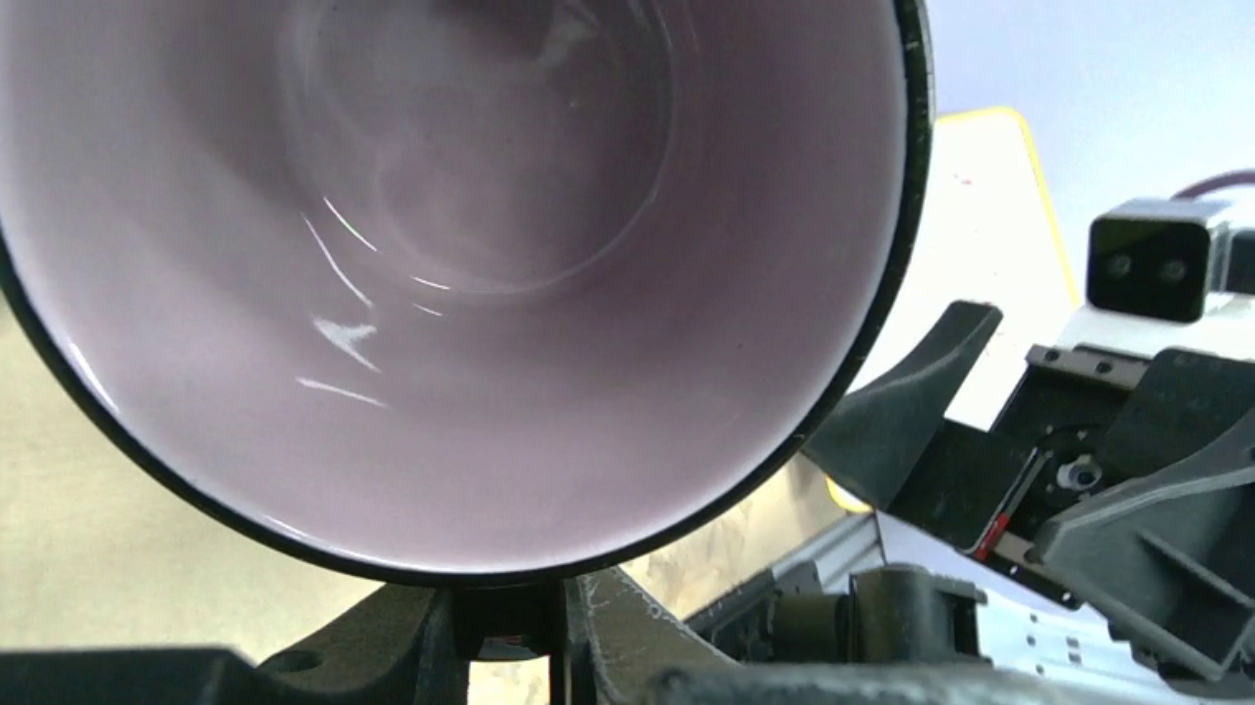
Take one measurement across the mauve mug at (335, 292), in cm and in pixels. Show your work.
Actual size ≈ 9.4 cm
Endpoints: (5, 292), (894, 292)
Apparent size = 894 − 5 = 889 px
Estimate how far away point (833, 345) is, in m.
0.082
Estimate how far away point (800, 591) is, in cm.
61.7
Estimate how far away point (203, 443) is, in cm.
8.5
